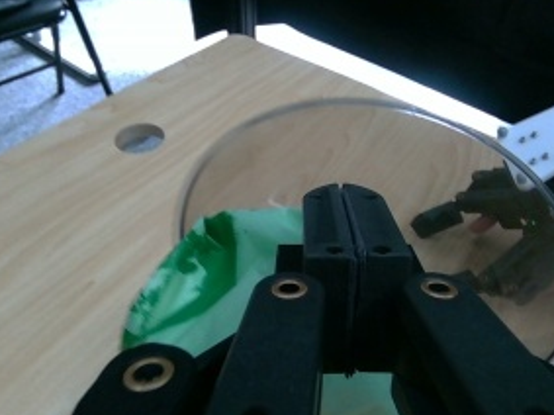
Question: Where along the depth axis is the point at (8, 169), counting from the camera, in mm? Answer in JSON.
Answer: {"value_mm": 413}

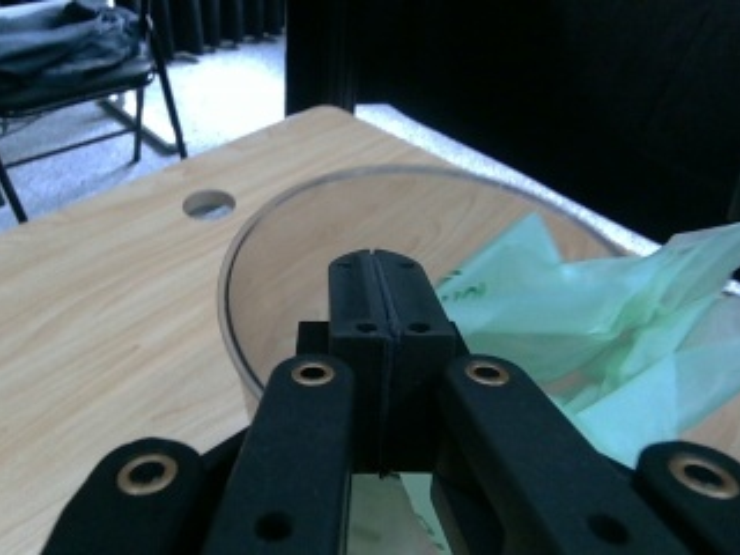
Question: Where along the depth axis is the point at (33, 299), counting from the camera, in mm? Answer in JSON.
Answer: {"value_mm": 357}

